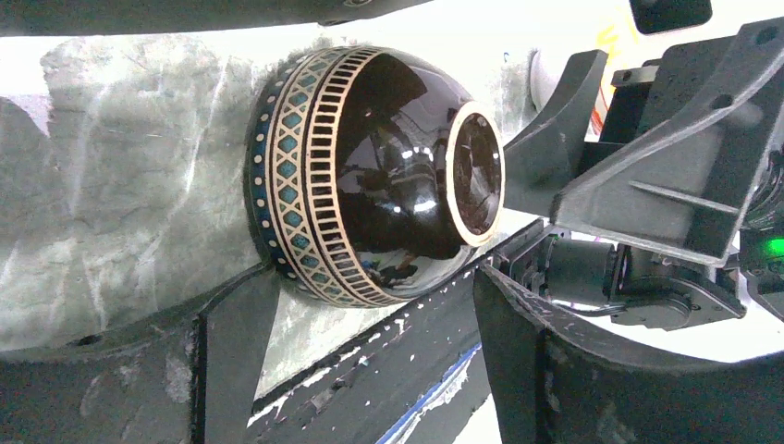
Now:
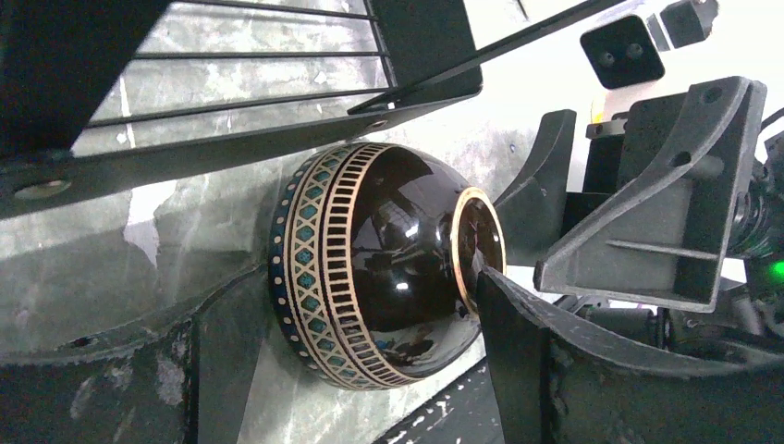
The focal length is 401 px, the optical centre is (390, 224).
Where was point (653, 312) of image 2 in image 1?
[614, 246]
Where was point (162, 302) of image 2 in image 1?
[60, 184]
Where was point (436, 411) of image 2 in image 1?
[393, 328]
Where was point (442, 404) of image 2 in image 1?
[400, 322]
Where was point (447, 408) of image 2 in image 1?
[404, 326]
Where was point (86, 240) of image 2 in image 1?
out of view
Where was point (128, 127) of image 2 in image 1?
out of view
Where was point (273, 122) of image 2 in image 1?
out of view
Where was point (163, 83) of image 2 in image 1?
out of view
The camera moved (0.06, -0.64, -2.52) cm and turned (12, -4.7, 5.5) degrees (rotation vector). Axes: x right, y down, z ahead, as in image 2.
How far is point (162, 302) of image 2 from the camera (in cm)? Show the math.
Match in image 1: (60, 184)
Lens distortion: small
With the camera's turn undone = (60, 184) rotated by (-12, 4.7, -5.5) degrees = (111, 297)
Disparity in x = 111 - 162 = -51 px
Pixels from centre = 111 - 390 = -279 px
Depth = (focal length * move right - pixels from centre * move ahead) / disparity = (401 * 0.06 - (-279) * (-2.52)) / (-51) = (24.06 - 703.08) / (-51) = -679.02 / (-51) = 13.3 cm
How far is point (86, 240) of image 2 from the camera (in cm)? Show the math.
Match in image 1: out of view, so can't triangulate
Depth: about 11.8 cm
